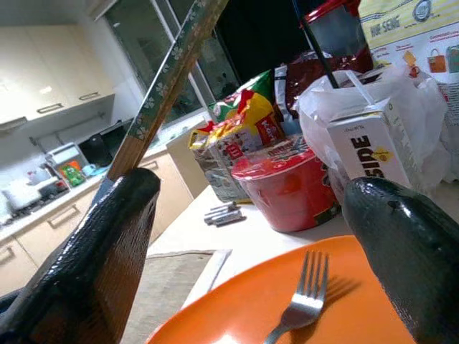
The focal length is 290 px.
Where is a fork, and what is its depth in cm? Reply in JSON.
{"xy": [305, 297], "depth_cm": 21.1}
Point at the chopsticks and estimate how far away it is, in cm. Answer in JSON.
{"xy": [169, 82], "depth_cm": 10.2}
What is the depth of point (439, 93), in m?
0.223
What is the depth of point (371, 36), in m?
0.288
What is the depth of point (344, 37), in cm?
37.3
